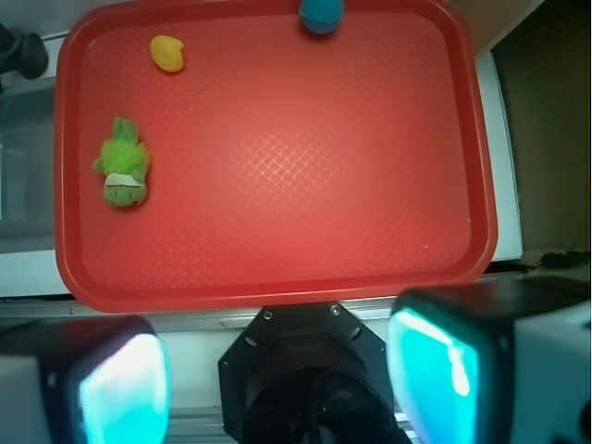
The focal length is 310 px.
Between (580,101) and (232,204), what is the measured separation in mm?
309

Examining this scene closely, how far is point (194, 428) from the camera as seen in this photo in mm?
272

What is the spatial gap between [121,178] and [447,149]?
0.991ft

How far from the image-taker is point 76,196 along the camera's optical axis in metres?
0.279

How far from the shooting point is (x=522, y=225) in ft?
0.957

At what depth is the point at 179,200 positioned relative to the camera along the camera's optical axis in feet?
0.928

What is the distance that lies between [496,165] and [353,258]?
17.6cm

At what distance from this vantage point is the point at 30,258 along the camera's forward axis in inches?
11.14

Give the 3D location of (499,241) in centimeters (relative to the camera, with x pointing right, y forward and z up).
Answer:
(21.6, 29.1, -1.5)

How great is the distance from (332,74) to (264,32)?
0.080 metres

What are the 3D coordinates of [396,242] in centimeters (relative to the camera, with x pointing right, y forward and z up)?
(10.8, 28.5, -1.5)

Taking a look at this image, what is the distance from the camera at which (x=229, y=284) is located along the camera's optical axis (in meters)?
0.279

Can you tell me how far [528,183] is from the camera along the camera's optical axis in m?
0.283

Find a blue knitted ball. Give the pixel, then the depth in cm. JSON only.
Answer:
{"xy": [322, 14], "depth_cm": 26.7}

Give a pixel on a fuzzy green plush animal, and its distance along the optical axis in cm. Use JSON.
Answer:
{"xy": [123, 172], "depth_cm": 25.5}

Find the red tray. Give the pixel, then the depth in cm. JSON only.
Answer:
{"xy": [305, 166], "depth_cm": 28.8}

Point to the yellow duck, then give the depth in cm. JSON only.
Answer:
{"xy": [167, 53], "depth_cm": 27.3}

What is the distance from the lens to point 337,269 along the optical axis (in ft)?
0.925
